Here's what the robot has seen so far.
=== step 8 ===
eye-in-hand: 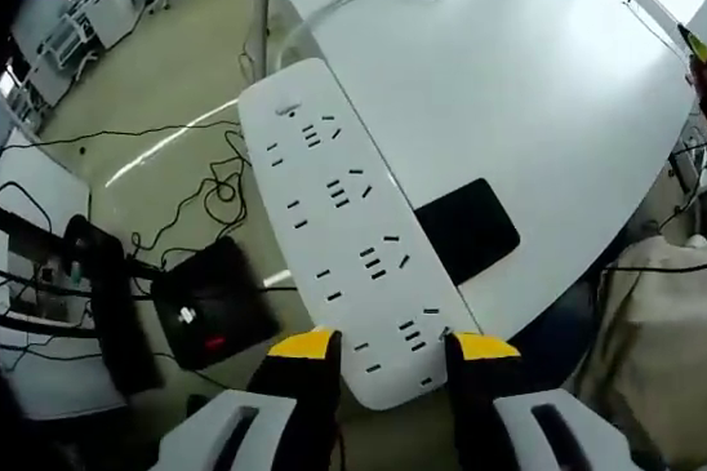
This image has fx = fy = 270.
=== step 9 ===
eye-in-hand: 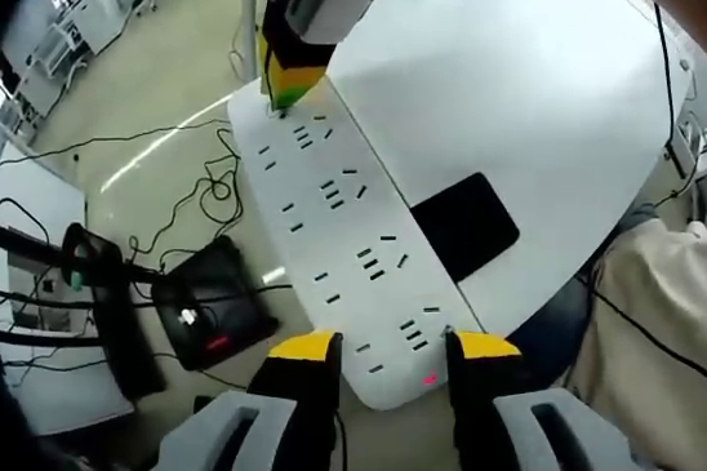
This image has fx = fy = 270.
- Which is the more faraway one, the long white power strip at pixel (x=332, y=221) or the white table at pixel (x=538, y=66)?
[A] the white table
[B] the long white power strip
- A
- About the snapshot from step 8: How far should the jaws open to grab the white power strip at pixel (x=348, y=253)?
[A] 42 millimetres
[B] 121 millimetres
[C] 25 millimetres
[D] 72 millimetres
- D
